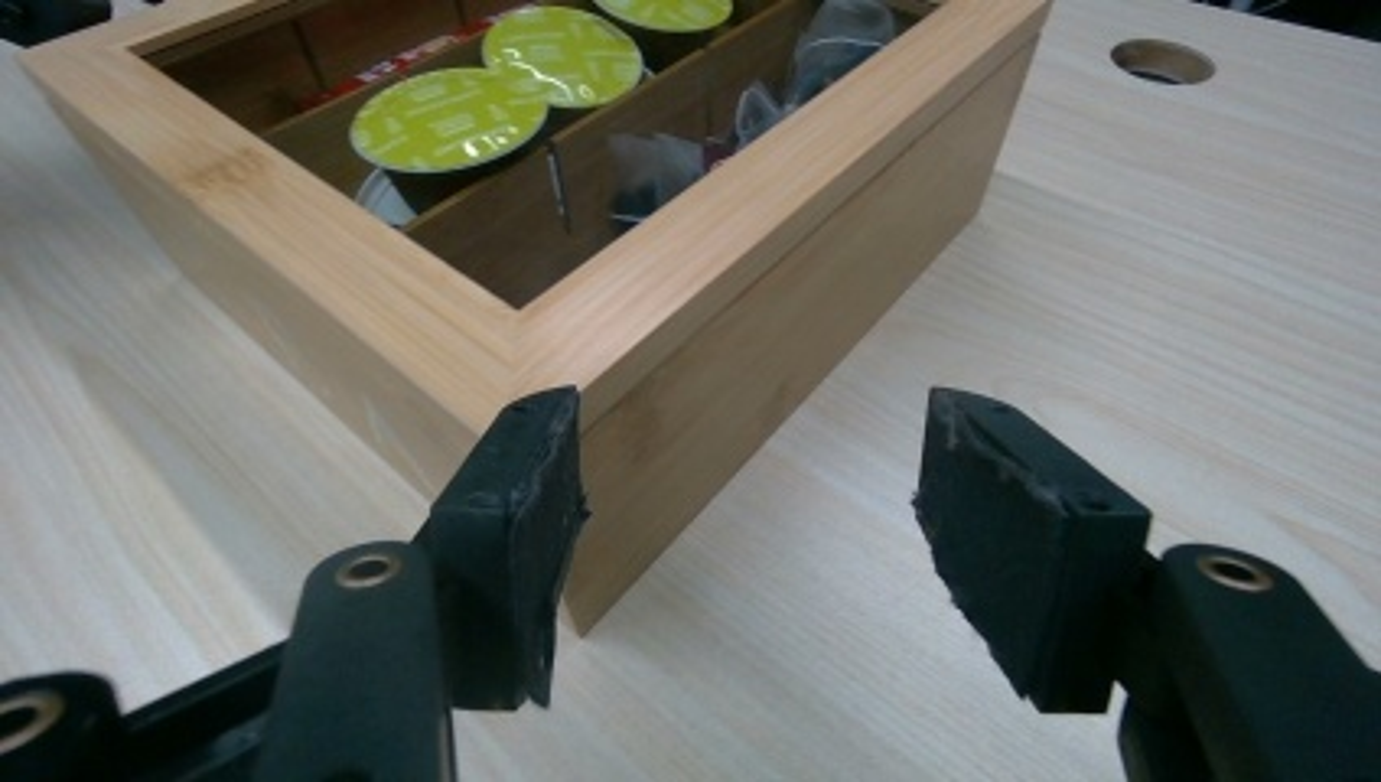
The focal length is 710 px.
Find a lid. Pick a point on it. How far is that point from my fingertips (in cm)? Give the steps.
Where the fingertips would meet: pixel (745, 431), depth ≈ 11.2 cm
Lid: pixel (454, 118), depth ≈ 19.2 cm
Forward = object depth − fingertip depth = 19.2 − 11.2 = 8.0 cm
Right of the fingertips ≈ -7.3 cm
Down from the fingertips ≈ -8.0 cm
Total distance = √(forward² + right² + down²) = √(8.0² + (-7.3)² + (-8.0)²) = 13.5 cm
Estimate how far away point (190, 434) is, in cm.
22.9
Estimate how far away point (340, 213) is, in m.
0.159
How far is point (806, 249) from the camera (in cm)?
17.2
